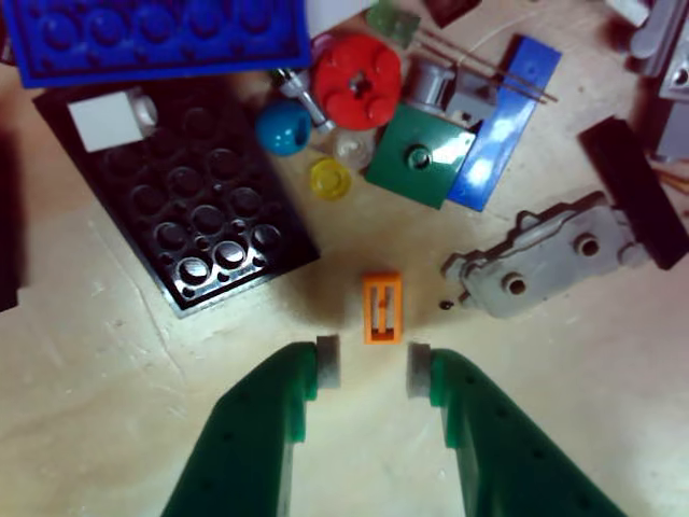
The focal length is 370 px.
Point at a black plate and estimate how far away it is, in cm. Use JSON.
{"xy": [183, 198], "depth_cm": 10.5}
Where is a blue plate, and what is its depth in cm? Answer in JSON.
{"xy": [151, 38], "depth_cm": 8.5}
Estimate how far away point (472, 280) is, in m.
0.109
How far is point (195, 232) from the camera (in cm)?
10.8
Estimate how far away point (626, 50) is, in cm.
9.1
